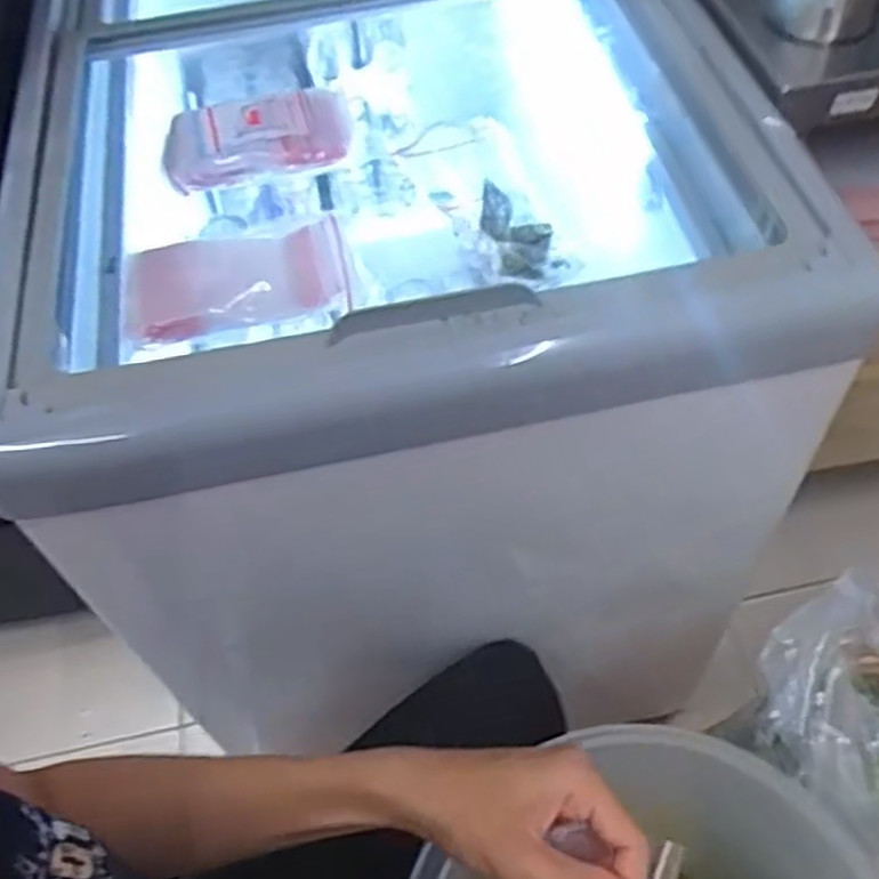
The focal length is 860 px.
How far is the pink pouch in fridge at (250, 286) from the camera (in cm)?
55.0
